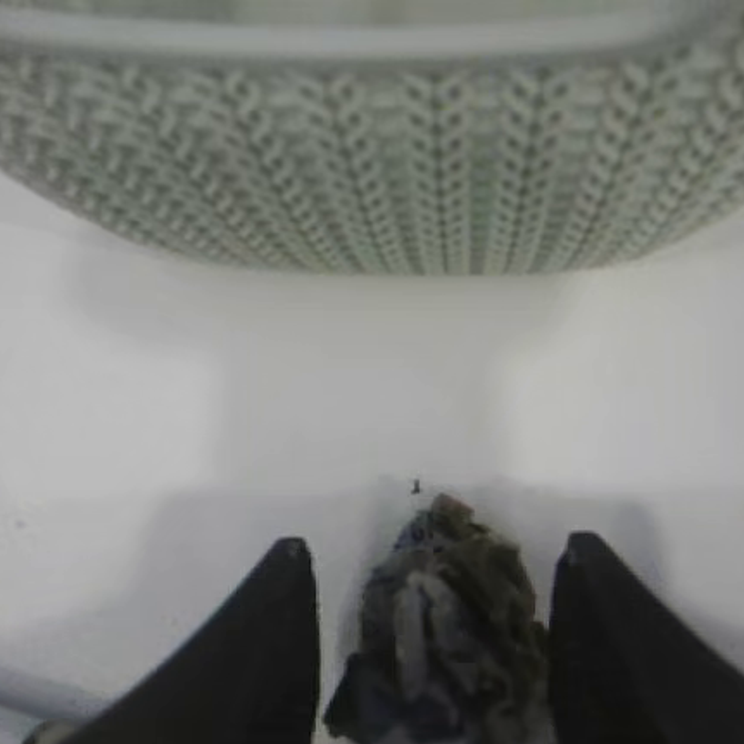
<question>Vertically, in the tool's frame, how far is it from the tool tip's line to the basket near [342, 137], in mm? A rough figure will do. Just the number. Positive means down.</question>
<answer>-59</answer>
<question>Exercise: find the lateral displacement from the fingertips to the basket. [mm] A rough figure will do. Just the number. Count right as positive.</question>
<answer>-9</answer>
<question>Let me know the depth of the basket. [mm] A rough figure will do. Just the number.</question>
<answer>96</answer>
